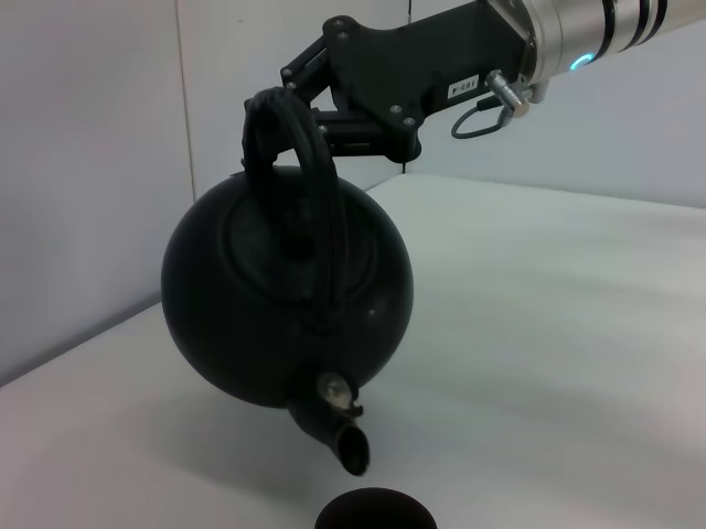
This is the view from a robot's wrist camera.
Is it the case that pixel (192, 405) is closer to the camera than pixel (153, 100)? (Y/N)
Y.
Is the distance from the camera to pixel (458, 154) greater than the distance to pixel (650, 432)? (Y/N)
Y.
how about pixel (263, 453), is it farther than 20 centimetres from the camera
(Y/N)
Y.
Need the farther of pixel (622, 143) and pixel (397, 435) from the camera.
Pixel (622, 143).
